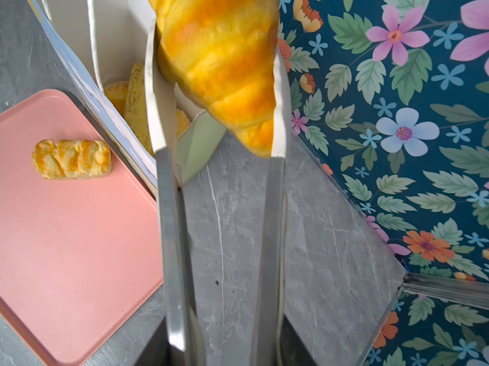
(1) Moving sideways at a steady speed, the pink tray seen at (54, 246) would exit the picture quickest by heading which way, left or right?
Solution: left
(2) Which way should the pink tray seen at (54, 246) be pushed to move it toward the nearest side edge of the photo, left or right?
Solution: left
